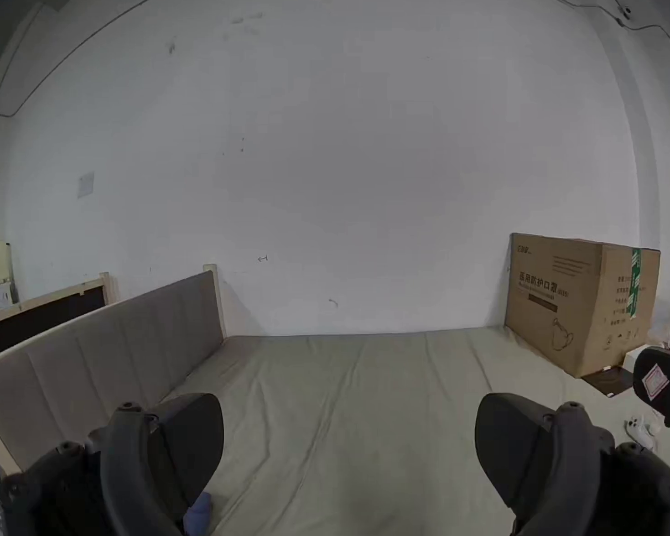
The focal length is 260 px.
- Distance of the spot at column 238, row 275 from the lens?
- From the viewpoint of this photo, the spot at column 238, row 275 is 48.2 inches away.
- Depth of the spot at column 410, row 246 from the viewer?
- The spot at column 410, row 246 sits 45.6 inches from the camera.
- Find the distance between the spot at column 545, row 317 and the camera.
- The distance between the lens and the spot at column 545, row 317 is 33.0 inches.
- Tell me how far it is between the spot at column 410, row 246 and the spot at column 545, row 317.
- The 3D distance between the spot at column 410, row 246 and the spot at column 545, row 317 comes to 27.4 inches.
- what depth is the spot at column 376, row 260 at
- The depth of the spot at column 376, row 260 is 46.3 inches.
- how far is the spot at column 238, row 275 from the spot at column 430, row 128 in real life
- In the real scene, the spot at column 430, row 128 and the spot at column 238, row 275 are separated by 46.1 inches, point to point.
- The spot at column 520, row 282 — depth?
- The depth at the spot at column 520, row 282 is 41.2 inches.
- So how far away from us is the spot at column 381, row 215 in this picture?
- The picture puts the spot at column 381, row 215 at a depth of 45.1 inches.
